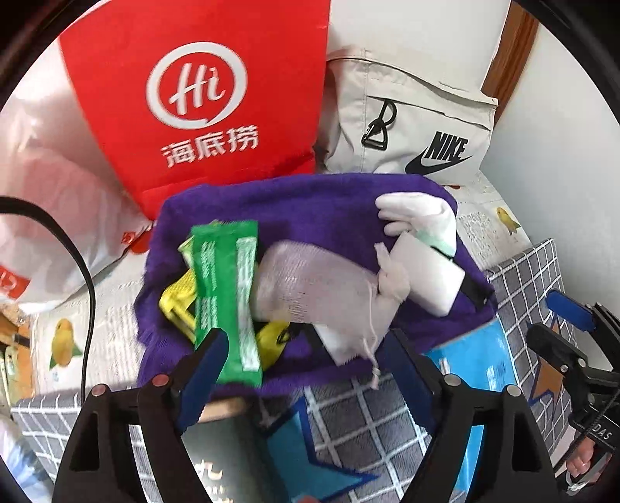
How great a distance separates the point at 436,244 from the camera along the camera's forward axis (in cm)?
23.2

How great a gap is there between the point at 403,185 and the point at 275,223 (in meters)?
0.172

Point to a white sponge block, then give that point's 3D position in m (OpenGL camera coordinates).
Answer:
(430, 279), at (0.118, -0.010, -0.204)

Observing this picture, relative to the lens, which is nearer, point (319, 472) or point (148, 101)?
point (148, 101)

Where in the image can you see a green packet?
(227,294)

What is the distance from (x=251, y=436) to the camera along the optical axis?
0.411ft

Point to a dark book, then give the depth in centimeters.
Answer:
(217, 449), 11.4 centimeters

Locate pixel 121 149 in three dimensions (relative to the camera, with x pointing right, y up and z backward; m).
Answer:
(-0.179, 0.117, -0.157)

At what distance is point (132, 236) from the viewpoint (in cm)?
23.9

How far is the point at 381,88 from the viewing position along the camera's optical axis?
0.204m

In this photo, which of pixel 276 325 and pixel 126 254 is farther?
pixel 126 254

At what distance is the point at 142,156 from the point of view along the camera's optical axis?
176 mm

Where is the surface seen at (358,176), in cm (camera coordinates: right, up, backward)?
(6.4, 11.3, -27.1)

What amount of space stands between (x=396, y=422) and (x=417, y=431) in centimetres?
2.8

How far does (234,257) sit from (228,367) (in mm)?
84

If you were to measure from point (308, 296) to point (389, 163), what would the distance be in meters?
0.206

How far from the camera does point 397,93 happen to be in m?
0.205

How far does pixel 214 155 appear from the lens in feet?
0.681

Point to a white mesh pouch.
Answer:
[310,286]

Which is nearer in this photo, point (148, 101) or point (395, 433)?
point (148, 101)

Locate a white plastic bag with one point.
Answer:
(55,180)

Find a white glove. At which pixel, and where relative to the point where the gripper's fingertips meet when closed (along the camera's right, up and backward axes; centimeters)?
(419, 217), offset (12.3, 9.1, -10.3)

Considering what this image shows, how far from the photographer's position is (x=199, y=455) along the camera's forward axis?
0.356 ft
